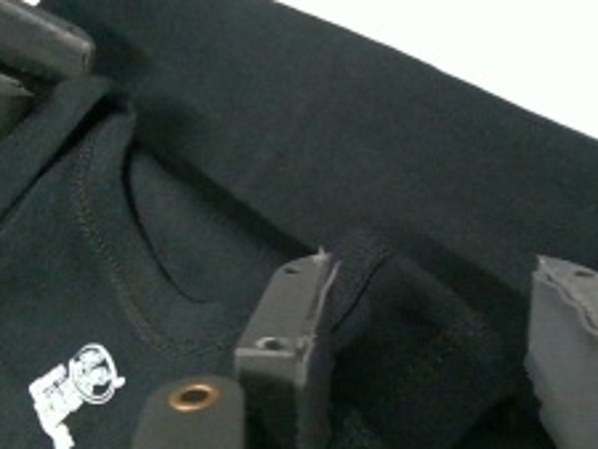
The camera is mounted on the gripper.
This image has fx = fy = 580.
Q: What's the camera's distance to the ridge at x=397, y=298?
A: 113 millimeters
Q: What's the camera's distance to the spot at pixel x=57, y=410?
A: 175 millimeters
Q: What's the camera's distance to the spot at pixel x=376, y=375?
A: 99 millimeters
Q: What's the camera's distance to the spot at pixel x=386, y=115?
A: 179 millimeters
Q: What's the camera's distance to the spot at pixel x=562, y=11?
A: 172 millimeters
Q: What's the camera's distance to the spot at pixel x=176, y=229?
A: 184 millimeters
